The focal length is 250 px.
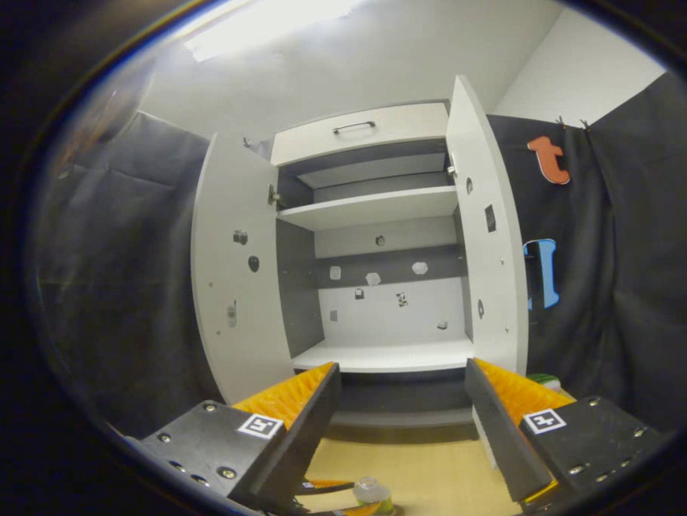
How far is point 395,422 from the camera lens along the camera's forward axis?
54.0 cm

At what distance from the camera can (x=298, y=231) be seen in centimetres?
77.0

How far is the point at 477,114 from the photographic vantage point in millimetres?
244

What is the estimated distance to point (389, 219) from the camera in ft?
2.535

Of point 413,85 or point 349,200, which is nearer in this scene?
point 349,200

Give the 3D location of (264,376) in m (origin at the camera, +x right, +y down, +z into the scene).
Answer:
(-0.194, 0.293, 0.471)

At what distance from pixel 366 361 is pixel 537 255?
2.478 feet

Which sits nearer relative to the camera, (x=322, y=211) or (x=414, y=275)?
(x=322, y=211)

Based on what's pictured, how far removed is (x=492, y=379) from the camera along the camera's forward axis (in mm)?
99

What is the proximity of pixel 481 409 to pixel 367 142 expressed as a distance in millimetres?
636

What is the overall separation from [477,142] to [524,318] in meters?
0.284

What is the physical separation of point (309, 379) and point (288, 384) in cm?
1.5

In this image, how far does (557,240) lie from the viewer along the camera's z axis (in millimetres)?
665

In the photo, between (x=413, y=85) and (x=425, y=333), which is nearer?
(x=425, y=333)

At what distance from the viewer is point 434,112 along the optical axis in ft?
1.695

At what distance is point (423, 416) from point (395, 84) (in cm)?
250.5

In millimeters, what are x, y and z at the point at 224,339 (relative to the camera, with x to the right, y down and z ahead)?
(-231, 164, 390)

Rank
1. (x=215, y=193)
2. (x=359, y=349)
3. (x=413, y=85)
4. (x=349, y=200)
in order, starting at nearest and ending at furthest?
1. (x=215, y=193)
2. (x=349, y=200)
3. (x=359, y=349)
4. (x=413, y=85)

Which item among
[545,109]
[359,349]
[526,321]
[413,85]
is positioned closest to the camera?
[526,321]

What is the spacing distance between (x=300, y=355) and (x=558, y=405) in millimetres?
692

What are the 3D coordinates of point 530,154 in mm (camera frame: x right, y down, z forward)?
(749, -519, 702)

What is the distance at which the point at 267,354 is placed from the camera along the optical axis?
504mm

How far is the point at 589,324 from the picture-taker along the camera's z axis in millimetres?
598
